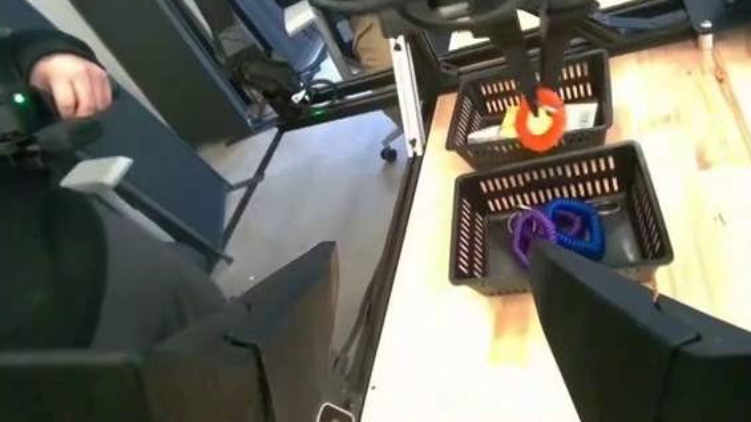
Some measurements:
Q: Is the target, the coil at 540,123, left or right of where the fingers are?
A: right
Q: After going 100 mm forward, am I still short of the coil at 540,123? Return a boolean.
A: true
